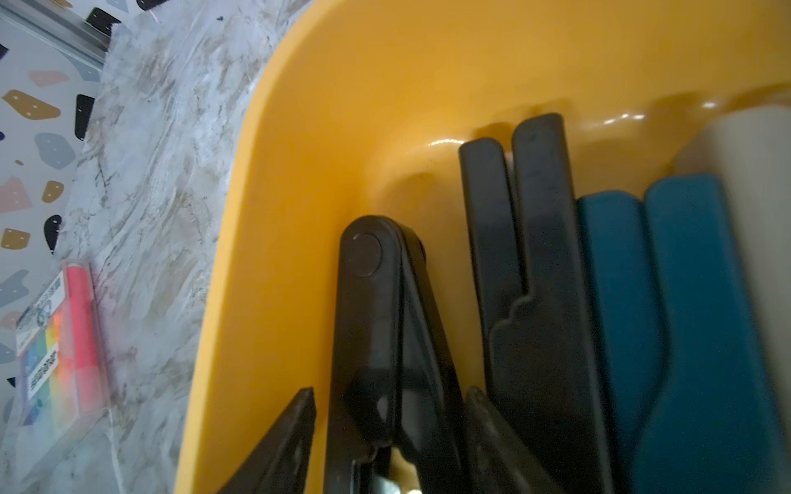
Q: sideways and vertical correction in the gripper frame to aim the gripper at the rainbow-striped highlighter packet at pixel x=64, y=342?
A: left by 10.4 in; down by 3.0 in
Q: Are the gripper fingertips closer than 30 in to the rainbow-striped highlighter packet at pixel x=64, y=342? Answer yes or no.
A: yes
